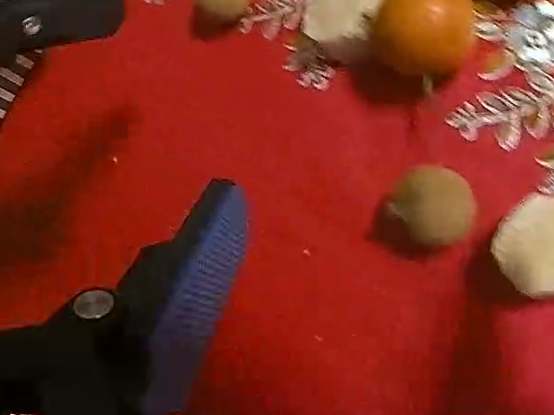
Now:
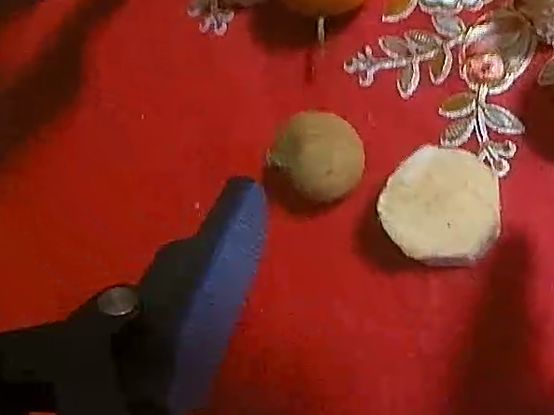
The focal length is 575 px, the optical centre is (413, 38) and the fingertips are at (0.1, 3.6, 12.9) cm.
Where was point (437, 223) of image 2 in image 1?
[545, 263]
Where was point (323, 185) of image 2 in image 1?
[438, 231]
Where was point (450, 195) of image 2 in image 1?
out of view
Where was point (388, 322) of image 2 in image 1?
[497, 350]
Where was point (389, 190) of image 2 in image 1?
[501, 235]
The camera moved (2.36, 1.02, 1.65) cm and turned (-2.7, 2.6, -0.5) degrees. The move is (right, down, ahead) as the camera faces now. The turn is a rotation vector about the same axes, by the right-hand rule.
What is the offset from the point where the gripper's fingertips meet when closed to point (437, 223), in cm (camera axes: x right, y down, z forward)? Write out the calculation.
Match in image 1: (545, 263)
Lens distortion: too large to triangulate
Estimated depth ≈ 13.4 cm
Right of the camera ≈ 0.6 cm
Down from the camera ≈ 4.5 cm
From the fingertips = (right, down, depth) − fingertips = (0.6, 4.5, 13.4) − (0.1, 3.6, 12.9) = (0.5, 0.9, 0.5) cm
Would the fingertips close on that exact spot? yes
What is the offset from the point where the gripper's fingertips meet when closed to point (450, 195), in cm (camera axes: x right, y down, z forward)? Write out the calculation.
Match in image 1: out of view, so can't triangulate
Estimated depth ≈ 13.7 cm
Right of the camera = (x − centre x) × depth / focal length = (450 − 413) × 13.7 / 575 = 0.9 cm
Down from the camera = (y − centre y) × depth / focal length = (195 − 38) × 13.7 / 575 = 3.7 cm
From the fingertips = (right, down, depth) − fingertips = (0.9, 3.7, 13.7) − (0.1, 3.6, 12.9) = (0.8, 0.1, 0.8) cm
Would the fingertips close on that exact spot? maybe
